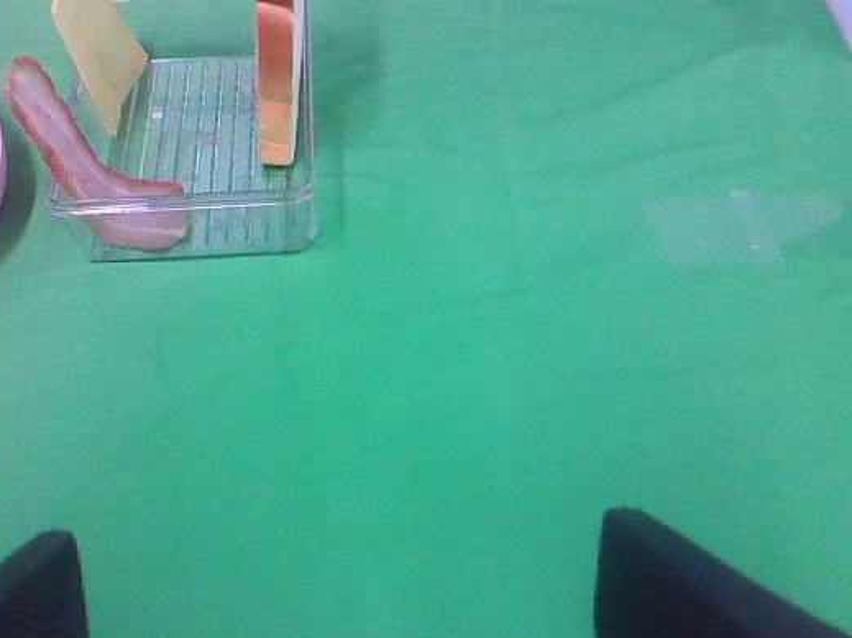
Trimming the image from the top edge downward, which of the bacon strip @ (87, 179) or the yellow cheese slice @ (105, 50) stays visible longer? Answer: The bacon strip
If this photo were placed immediately to the right of another photo, would the yellow cheese slice @ (105, 50) be closer to the join than to this photo's outer edge? Answer: Yes
